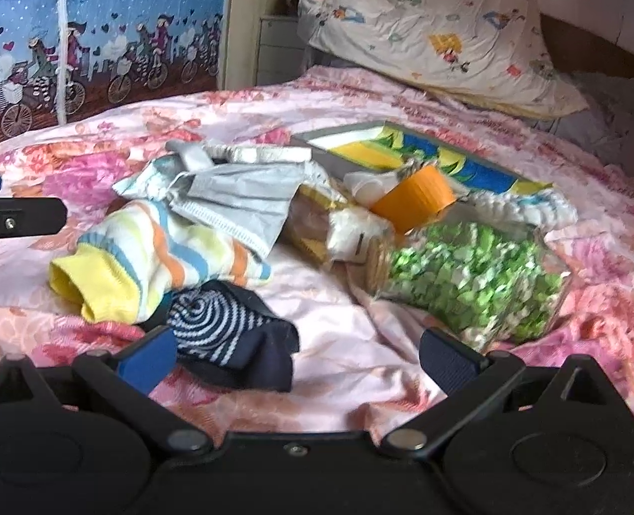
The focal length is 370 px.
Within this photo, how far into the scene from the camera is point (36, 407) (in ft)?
0.181

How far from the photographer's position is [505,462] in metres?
0.050

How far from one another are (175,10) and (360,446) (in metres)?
1.609

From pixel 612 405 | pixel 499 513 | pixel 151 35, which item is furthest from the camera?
pixel 151 35

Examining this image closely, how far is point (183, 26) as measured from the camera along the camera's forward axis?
4.157 feet

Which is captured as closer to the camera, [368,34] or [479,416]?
[479,416]

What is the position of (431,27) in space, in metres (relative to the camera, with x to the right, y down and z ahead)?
(0.486, -0.969, 1.323)

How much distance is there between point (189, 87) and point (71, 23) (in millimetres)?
709

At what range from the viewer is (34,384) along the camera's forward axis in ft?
0.212

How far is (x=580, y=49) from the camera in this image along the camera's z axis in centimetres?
135.2

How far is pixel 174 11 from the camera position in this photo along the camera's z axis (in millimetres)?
1180

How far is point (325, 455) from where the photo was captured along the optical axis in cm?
5.7

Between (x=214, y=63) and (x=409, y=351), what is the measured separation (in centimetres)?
172.2

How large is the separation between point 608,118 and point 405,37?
0.959m

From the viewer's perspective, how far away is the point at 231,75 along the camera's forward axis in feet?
5.557

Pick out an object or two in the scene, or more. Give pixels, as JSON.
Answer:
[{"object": "small packet", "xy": [318, 226]}, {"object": "yellow cuff", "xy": [105, 284]}, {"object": "grey-white face mask", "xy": [232, 201]}, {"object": "colourful flat box", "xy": [403, 151]}, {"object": "navy striped sock", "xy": [227, 331]}, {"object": "orange cap", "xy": [418, 196]}]

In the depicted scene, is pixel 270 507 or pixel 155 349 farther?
pixel 155 349

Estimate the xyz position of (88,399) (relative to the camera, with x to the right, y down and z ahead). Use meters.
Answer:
(-0.055, 0.034, 0.074)
